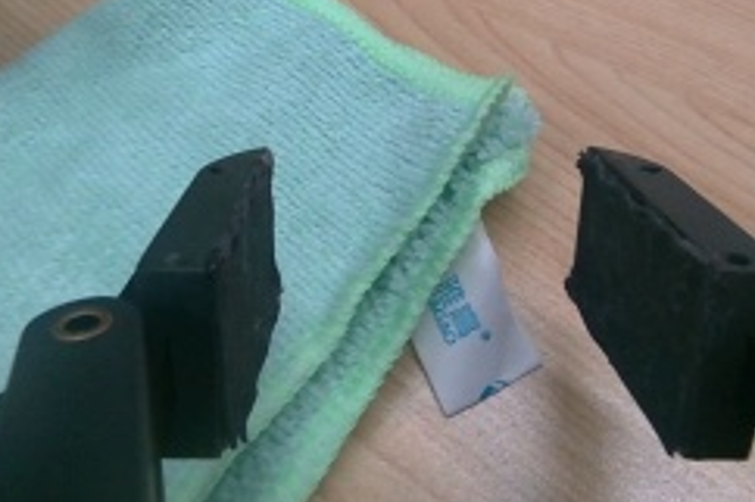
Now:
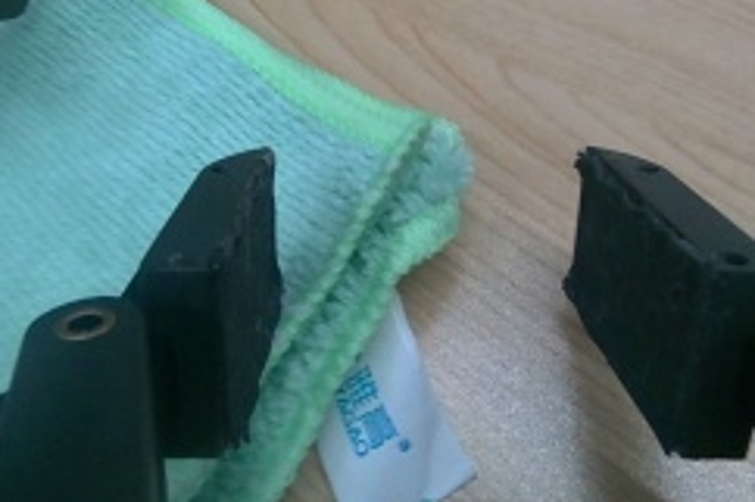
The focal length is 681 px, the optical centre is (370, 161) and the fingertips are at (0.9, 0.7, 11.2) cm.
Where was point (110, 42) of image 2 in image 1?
[224, 12]
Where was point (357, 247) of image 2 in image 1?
[449, 179]
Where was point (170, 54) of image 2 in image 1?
[278, 24]
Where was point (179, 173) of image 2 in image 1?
[292, 119]
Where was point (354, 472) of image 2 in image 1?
[443, 357]
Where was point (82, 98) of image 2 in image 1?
[200, 58]
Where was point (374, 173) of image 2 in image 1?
[462, 122]
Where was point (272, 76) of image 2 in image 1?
[367, 44]
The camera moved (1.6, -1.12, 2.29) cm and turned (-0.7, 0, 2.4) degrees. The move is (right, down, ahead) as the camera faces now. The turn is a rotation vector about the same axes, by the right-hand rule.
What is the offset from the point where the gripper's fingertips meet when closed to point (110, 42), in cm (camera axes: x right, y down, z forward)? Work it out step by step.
In image 1: (224, 12)
Lens distortion: small
Corrected for the turn = (224, 12) rotated by (0.7, 0, -2.4) degrees = (217, 10)
Shift in x = 217 − 110 = 107 px
Pixels from centre = 217 − 370 = -153 px
Depth = (focal length × move right − pixels from centre × move ahead) / shift = (681 × 1.6 − (-153) × 2.29) / 107 = (1089.6 − (-350.37)) / 107 = 1439.97 / 107 = 13.5 cm
Right of the camera = (x − centre x) × depth / focal length = (110 − 370) × 13.5 / 681 = -5.2 cm
Down from the camera = (y − centre y) × depth / focal length = (42 − 161) × 13.5 / 681 = -2.4 cm
From the fingertips = (right, down, depth) − fingertips = (-5.2, -2.4, 13.5) − (0.9, 0.7, 11.2) = (-6.1, -3.1, 2.3) cm
If I closed now, would that point be between the fingertips? no
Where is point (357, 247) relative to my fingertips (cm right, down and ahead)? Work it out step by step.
In image 1: (449, 179)
Lens distortion: small
Corrected for the turn = (449, 179) rotated by (0.7, 0, -2.4) degrees = (449, 167)
Shift in x = 449 − 357 = 92 px
Pixels from centre = 449 − 370 = 79 px
Depth = (focal length × move right − pixels from centre × move ahead) / shift = (681 × 1.6 − 79 × 2.29) / 92 = (1089.6 − 180.91) / 92 = 908.69 / 92 = 9.9 cm
Right of the camera = (x − centre x) × depth / focal length = (357 − 370) × 9.9 / 681 = -0.2 cm
Down from the camera = (y − centre y) × depth / focal length = (247 − 161) × 9.9 / 681 = 1.3 cm
From the fingertips = (right, down, depth) − fingertips = (-0.2, 1.3, 9.9) − (0.9, 0.7, 11.2) = (-1.1, 0.6, -1.3) cm
If I closed now, would that point be between the fingertips? yes
